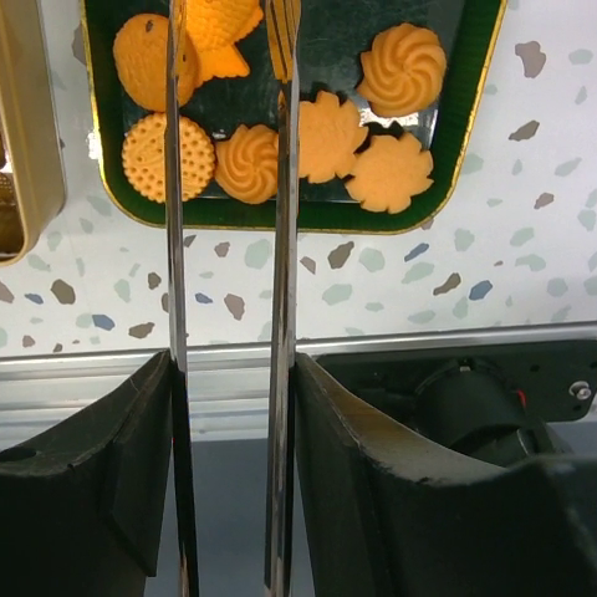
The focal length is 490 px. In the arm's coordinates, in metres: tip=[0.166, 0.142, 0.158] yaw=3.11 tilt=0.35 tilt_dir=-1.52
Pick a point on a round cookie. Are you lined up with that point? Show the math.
Round cookie: pixel (141, 42)
Where the gripper would land: (243, 212)
Error right in the picture ≈ -0.047 m
Error up in the picture ≈ 0.083 m
Picture right, in the arm's axes = (cos(yaw), sin(yaw)) = (cos(3.11), sin(3.11)) = (-1.000, 0.032)
Picture up, in the arm's axes = (-sin(yaw), cos(yaw)) = (-0.032, -1.000)
Move = error right × picture right + error up × picture up = -0.047 × (-1.000, 0.032) + 0.083 × (-0.032, -1.000) = (0.044, -0.085) m
Goal = tip + move = (0.166, 0.142) + (0.044, -0.085) = (0.210, 0.057) m
Distance to move = √(0.044² + (-0.085)²) = 0.096 m
Lined up (within 0.02 m)? 0.096 ≥ 0.02, so no
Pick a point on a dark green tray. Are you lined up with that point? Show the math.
Dark green tray: pixel (340, 27)
Where the gripper would land: (243, 212)
Error right in the picture ≈ 0.045 m
Error up in the picture ≈ 0.088 m
Picture right, in the arm's axes = (cos(yaw), sin(yaw)) = (cos(3.11), sin(3.11)) = (-1.000, 0.032)
Picture up, in the arm's axes = (-sin(yaw), cos(yaw)) = (-0.032, -1.000)
Move = error right × picture right + error up × picture up = 0.045 × (-1.000, 0.032) + 0.088 × (-0.032, -1.000) = (-0.048, -0.087) m
Goal = tip + move = (0.166, 0.142) + (-0.048, -0.087) = (0.118, 0.055) m
Distance to move = √((-0.048)² + (-0.087)²) = 0.099 m
Lined up (within 0.02 m)? 0.099 ≥ 0.02, so no
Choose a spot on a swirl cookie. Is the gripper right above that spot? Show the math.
Swirl cookie: pixel (406, 61)
Where the gripper would land: (243, 212)
Error right in the picture ≈ 0.074 m
Error up in the picture ≈ 0.075 m
Picture right, in the arm's axes = (cos(yaw), sin(yaw)) = (cos(3.11), sin(3.11)) = (-1.000, 0.032)
Picture up, in the arm's axes = (-sin(yaw), cos(yaw)) = (-0.032, -1.000)
Move = error right × picture right + error up × picture up = 0.074 × (-1.000, 0.032) + 0.075 × (-0.032, -1.000) = (-0.076, -0.073) m
Goal = tip + move = (0.166, 0.142) + (-0.076, -0.073) = (0.090, 0.069) m
Distance to move = √((-0.076)² + (-0.073)²) = 0.105 m
Lined up (within 0.02 m)? 0.105 ≥ 0.02, so no
